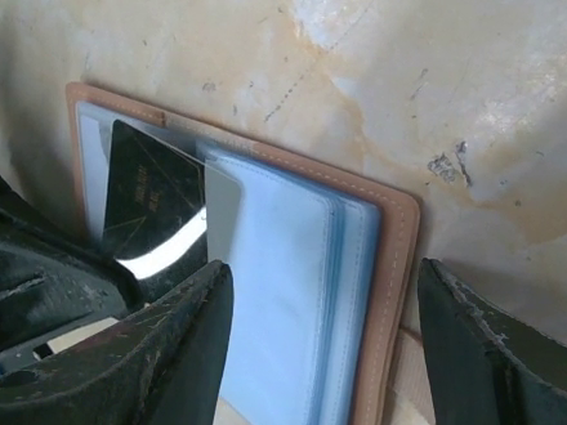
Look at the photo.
In this image, the depth of pixel (217, 85) is roughly 182 mm.
The camera is separated from pixel (114, 75) by 219 mm.
Pixel (166, 321) has a depth from the camera of 101 mm.
The segment joining pixel (114, 75) and pixel (455, 104) has a length of 141 mm.
In camera coordinates, pixel (523, 155) has a depth of 122 mm.
Comparing pixel (463, 278) and pixel (240, 112), the more distant object is pixel (240, 112).
